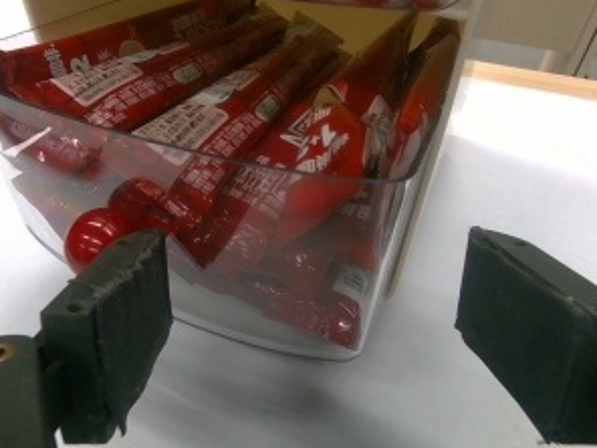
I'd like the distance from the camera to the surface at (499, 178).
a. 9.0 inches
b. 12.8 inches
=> a
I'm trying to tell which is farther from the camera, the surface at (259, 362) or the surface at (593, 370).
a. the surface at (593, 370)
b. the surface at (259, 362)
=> b
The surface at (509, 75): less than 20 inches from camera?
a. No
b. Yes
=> b
